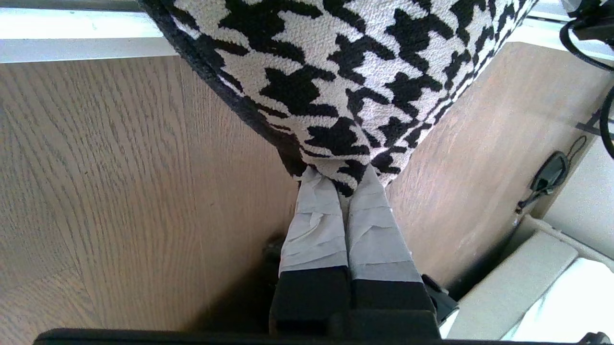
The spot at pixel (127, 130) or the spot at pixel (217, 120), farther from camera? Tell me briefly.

The spot at pixel (217, 120) is more distant.

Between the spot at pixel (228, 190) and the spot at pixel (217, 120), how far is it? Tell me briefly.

approx 0.099 m

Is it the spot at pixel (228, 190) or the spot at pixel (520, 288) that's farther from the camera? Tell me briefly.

Looks like the spot at pixel (520, 288).

